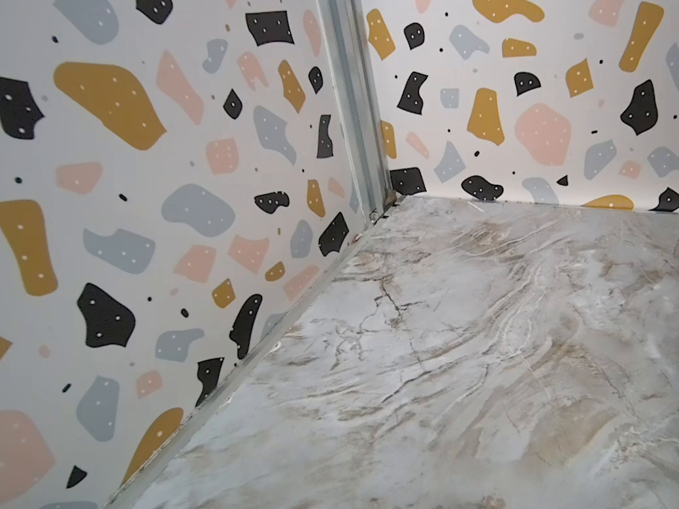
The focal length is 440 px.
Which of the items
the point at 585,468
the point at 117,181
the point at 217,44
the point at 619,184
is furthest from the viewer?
the point at 619,184

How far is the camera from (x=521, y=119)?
43.9 cm

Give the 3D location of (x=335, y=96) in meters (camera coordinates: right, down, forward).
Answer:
(0.003, -0.153, 0.500)

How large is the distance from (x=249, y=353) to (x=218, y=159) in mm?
156

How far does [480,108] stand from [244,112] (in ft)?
0.752

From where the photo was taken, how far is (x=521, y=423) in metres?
0.223

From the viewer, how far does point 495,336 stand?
0.286 metres

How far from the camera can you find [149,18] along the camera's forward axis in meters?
0.341

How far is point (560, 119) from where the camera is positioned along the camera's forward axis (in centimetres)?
41.8

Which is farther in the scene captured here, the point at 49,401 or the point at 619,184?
the point at 619,184

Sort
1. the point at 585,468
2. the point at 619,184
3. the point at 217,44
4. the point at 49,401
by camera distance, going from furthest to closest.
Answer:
the point at 619,184
the point at 217,44
the point at 49,401
the point at 585,468

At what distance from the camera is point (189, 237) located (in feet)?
1.203

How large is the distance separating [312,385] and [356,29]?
13.49 inches

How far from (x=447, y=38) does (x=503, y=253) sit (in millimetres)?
213

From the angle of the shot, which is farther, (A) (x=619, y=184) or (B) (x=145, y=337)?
(A) (x=619, y=184)

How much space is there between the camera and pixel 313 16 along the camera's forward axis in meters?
0.465

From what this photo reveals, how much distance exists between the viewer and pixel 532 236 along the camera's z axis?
1.250ft

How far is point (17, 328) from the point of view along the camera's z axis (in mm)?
284

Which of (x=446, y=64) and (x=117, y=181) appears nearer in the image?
(x=117, y=181)

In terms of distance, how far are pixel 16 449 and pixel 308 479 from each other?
6.51 inches

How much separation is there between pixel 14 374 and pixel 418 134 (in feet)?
1.298

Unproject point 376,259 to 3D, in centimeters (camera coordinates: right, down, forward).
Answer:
(3.7, 0.6, 41.1)

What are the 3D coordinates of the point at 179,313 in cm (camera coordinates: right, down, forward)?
(-11.3, 4.4, 36.1)
